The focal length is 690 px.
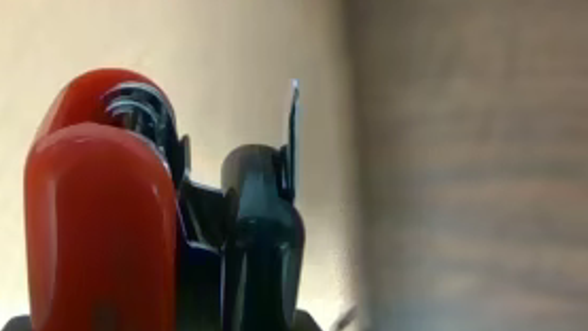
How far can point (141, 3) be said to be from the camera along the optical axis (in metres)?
0.203

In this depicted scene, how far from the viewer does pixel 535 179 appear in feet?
0.947

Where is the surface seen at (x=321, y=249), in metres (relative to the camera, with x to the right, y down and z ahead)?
(0.010, 0.034, 0.296)

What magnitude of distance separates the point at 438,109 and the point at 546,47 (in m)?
0.045

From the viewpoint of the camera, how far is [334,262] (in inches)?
11.67

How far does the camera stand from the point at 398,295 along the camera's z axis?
29.6 cm

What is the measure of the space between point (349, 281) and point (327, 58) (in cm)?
9.2

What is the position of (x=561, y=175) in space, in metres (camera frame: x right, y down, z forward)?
(0.099, 0.003, 0.288)

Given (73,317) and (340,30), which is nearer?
(73,317)

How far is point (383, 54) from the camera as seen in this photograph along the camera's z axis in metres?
0.290

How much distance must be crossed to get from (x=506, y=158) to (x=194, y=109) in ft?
0.459

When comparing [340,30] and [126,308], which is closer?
[126,308]

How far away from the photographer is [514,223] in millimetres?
291

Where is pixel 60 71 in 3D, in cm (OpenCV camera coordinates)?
(-7.3, -2.9, 20.6)

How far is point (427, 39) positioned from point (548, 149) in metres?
0.061

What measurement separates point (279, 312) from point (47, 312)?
2.4 centimetres

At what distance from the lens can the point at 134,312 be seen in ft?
0.229

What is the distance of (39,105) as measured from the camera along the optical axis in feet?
0.679

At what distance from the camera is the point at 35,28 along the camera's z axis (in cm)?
20.5
